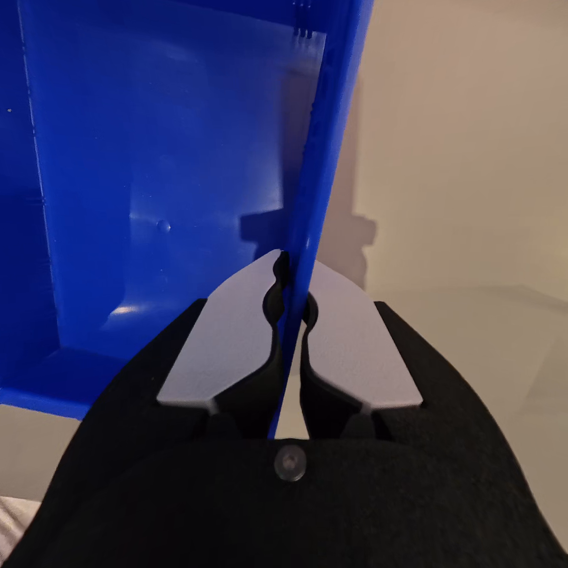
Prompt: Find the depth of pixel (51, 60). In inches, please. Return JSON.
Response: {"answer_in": 6.5}

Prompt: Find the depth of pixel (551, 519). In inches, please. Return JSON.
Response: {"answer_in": 12.0}

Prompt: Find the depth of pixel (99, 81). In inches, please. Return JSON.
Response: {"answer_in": 6.6}

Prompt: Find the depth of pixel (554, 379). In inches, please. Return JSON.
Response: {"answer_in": 9.5}

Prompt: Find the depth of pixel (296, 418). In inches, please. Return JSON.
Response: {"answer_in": 10.1}

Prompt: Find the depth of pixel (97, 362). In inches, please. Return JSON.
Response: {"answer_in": 9.4}

